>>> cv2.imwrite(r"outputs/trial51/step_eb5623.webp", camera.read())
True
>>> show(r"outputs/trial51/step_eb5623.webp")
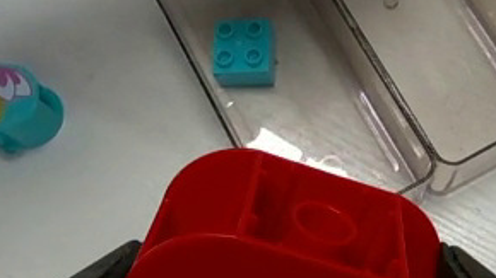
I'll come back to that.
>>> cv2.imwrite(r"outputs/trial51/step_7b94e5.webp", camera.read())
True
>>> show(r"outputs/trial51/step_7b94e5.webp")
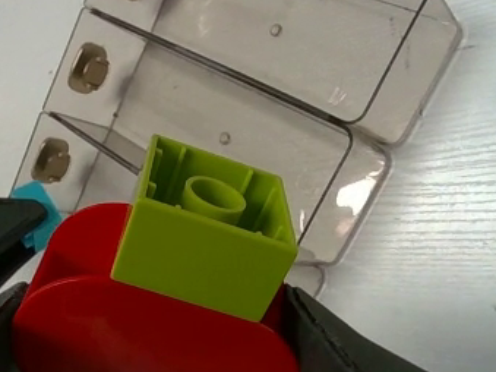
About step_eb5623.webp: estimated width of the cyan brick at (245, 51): 1.3 inches
